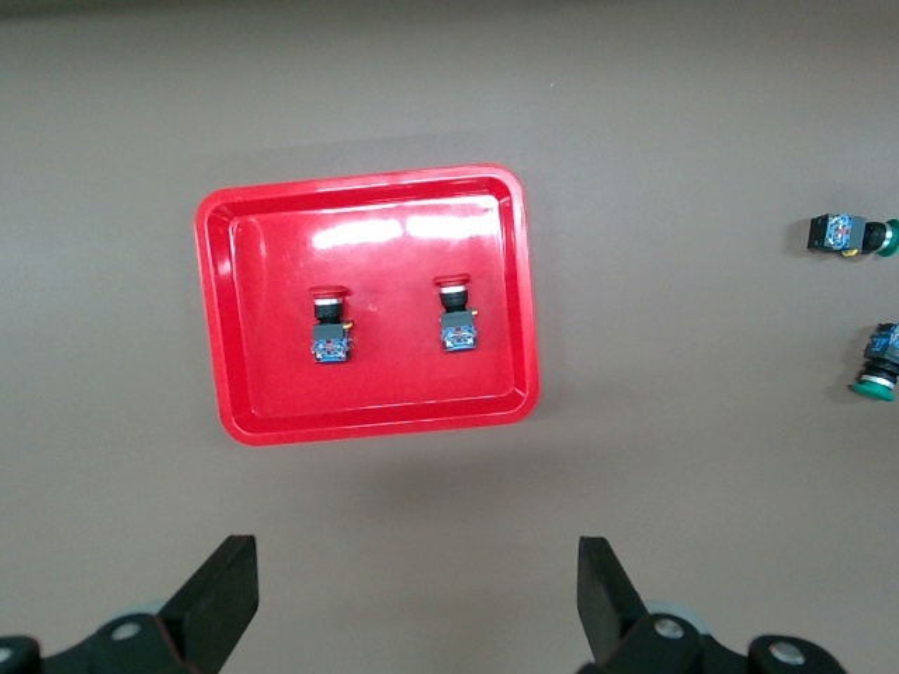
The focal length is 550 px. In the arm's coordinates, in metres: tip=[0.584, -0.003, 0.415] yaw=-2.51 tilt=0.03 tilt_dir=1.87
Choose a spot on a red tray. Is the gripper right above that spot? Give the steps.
Red tray: at (375, 235)
Spot straight below the gripper: (449, 354)
Offset right in the image ~ -0.074 m
Offset up in the image ~ 0.128 m
Image right, in the arm's axes = (cos(yaw), sin(yaw)) = (cos(-2.51), sin(-2.51)) = (-0.807, -0.590)
Image up, in the arm's axes = (-sin(yaw), cos(yaw)) = (0.590, -0.807)
Move = offset right * image right + offset up * image up = -0.074 * (-0.807, -0.590) + 0.128 * (0.590, -0.807) = (0.135, -0.060) m
Target = tip + move = (0.584, -0.003) + (0.135, -0.060) = (0.719, -0.063) m
Distance to move = sqrt(0.135**2 + (-0.060)**2) = 0.148 m
Lined up (within 0.02 m)? 0.148 >= 0.02, so no
